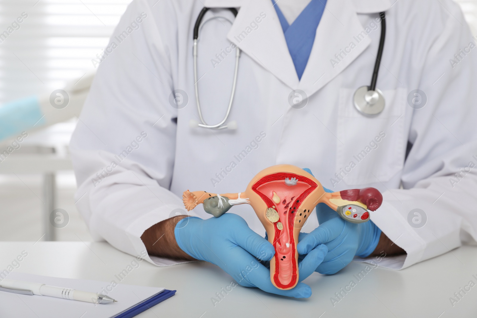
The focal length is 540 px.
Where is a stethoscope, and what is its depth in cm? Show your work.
Pixel: (361, 96)
Edge pixels: (193, 76), (375, 83)
Size in the image = sqrt((375 - 193)**2 + (83 - 76)**2) = 182 px
True size ~ 25.4 cm
Distance = focal length * true size / size in the image = 540 * 25.4 / 182 = 75.4 cm
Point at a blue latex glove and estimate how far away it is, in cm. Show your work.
Pixel: (240, 251)
Edge pixels: (175, 226), (306, 277)
Size in the image = sqrt((306 - 175)**2 + (277 - 226)**2) = 141 px
True size ~ 14.5 cm
Distance = focal length * true size / size in the image = 540 * 14.5 / 141 = 55.5 cm
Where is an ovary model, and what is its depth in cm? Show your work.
Pixel: (286, 210)
Edge pixels: (188, 210), (379, 204)
Size in the image = sqrt((379 - 188)**2 + (210 - 204)**2) = 191 px
True size ~ 19.6 cm
Distance = focal length * true size / size in the image = 540 * 19.6 / 191 = 55.4 cm
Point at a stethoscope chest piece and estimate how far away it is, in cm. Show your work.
Pixel: (368, 101)
Edge pixels: (354, 92), (382, 109)
Size in the image = sqrt((382 - 354)**2 + (109 - 92)**2) = 33 px
True size ~ 4.6 cm
Distance = focal length * true size / size in the image = 540 * 4.6 / 33 = 75.3 cm
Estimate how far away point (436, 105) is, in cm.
77.7
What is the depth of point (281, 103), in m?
0.744
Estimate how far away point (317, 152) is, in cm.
75.2
